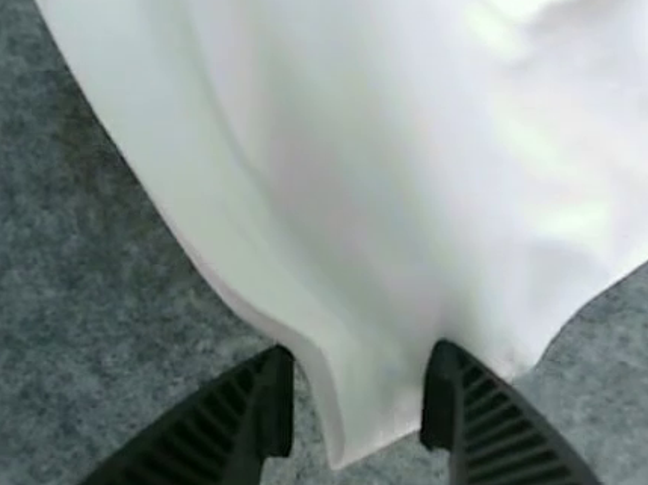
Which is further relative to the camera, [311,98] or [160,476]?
[311,98]

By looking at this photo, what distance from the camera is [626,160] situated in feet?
0.427

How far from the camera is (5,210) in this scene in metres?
0.144

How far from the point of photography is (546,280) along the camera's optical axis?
13.2 cm

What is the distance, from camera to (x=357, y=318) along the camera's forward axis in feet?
0.439

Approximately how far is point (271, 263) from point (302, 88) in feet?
0.112

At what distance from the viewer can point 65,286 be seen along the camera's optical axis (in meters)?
0.144

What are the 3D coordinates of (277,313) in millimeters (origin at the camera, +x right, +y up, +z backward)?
(-9, -13, -131)

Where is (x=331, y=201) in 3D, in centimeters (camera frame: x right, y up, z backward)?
(0.1, 0.8, -13.2)

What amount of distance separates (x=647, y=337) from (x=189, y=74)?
10.8 centimetres

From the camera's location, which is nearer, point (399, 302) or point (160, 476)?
point (160, 476)

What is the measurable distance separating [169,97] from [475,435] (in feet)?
0.269

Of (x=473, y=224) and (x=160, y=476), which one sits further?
(x=473, y=224)

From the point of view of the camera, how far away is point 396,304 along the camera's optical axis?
0.133 metres

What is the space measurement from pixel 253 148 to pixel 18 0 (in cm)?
6.0

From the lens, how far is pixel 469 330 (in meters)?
0.132

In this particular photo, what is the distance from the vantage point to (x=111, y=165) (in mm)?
144

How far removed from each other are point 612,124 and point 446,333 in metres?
0.051

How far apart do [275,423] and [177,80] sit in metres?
0.066

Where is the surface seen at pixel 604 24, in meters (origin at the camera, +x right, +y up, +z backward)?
(0.053, 0.041, -0.128)

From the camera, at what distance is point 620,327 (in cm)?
14.4
